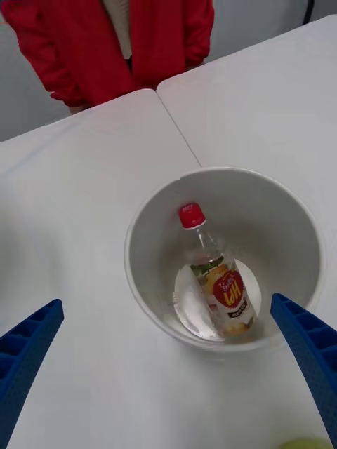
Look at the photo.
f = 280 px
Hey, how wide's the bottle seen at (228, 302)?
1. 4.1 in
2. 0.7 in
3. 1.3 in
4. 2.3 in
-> 4
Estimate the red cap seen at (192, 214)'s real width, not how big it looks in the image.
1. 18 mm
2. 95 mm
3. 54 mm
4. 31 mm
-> 4
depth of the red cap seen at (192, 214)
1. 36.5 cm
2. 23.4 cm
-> 1
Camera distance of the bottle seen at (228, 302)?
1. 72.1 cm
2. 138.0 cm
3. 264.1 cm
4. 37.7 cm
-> 4
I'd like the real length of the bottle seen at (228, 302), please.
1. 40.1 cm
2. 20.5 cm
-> 2
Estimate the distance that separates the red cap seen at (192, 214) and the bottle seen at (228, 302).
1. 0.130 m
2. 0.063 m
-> 1
